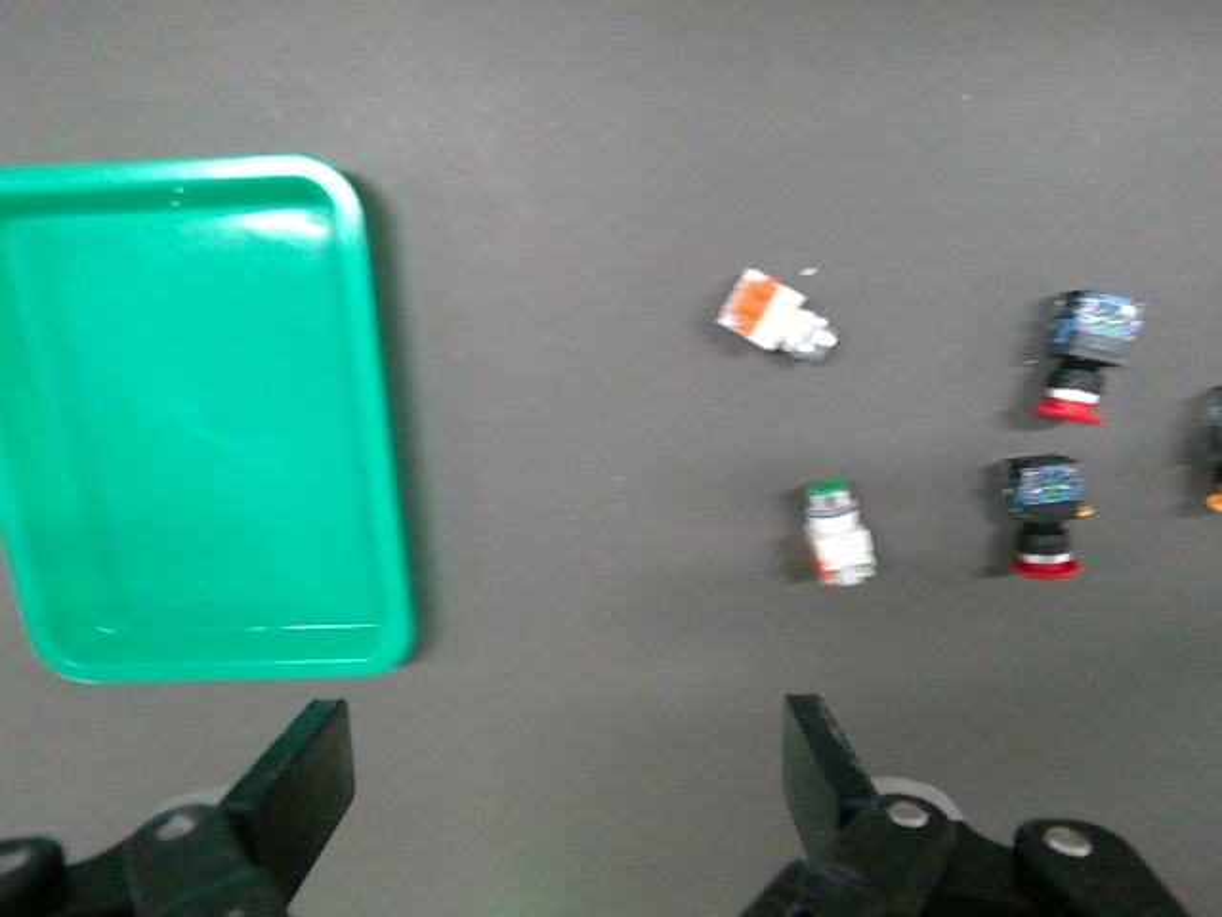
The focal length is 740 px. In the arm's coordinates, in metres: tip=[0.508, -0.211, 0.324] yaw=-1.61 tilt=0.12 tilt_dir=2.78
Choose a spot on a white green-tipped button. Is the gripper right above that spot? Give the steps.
White green-tipped button: at (837, 535)
Where the gripper would land: (620, 459)
Offset right in the image ≈ 0.136 m
Offset up in the image ≈ -0.044 m
Image right, in the arm's axes = (cos(yaw), sin(yaw)) = (cos(-1.61), sin(-1.61)) = (-0.039, -0.999)
Image up, in the arm's axes = (-sin(yaw), cos(yaw)) = (0.999, -0.039)
Move = offset right × image right + offset up × image up = 0.136 × (-0.039, -0.999) + (-0.044) × (0.999, -0.039) = (-0.049, -0.134) m
New position = tip + move = (0.508, -0.211) + (-0.049, -0.134) = (0.459, -0.345) m
Length of the move = √((-0.049)² + (-0.134)²) = 0.143 m
Lined up (within 0.02 m)? 0.143 ≥ 0.02, so no
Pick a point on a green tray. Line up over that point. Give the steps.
Green tray: at (191, 419)
Where the gripper would land: (620, 459)
Offset right in the image ≈ -0.283 m
Offset up in the image ≈ 0.031 m
Image right, in the arm's axes = (cos(yaw), sin(yaw)) = (cos(-1.61), sin(-1.61)) = (-0.039, -0.999)
Image up, in the arm's axes = (-sin(yaw), cos(yaw)) = (0.999, -0.039)
Move = offset right × image right + offset up × image up = -0.283 × (-0.039, -0.999) + 0.031 × (0.999, -0.039) = (0.042, 0.282) m
New position = tip + move = (0.508, -0.211) + (0.042, 0.282) = (0.550, 0.071) m
Length of the move = √(0.042² + 0.282²) = 0.285 m
Lined up to begin with (within 0.02 m)? 0.285 ≥ 0.02, so no
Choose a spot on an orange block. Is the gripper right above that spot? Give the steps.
Orange block: at (774, 318)
Where the gripper would land: (620, 459)
Offset right in the image ≈ 0.093 m
Offset up in the image ≈ 0.090 m
Image right, in the arm's axes = (cos(yaw), sin(yaw)) = (cos(-1.61), sin(-1.61)) = (-0.039, -0.999)
Image up, in the arm's axes = (-sin(yaw), cos(yaw)) = (0.999, -0.039)
Move = offset right × image right + offset up × image up = 0.093 × (-0.039, -0.999) + 0.090 × (0.999, -0.039) = (0.086, -0.096) m
New position = tip + move = (0.508, -0.211) + (0.086, -0.096) = (0.594, -0.307) m
Length of the move = √(0.086² + (-0.096)²) = 0.129 m
Lined up (within 0.02 m)? 0.129 ≥ 0.02, so no
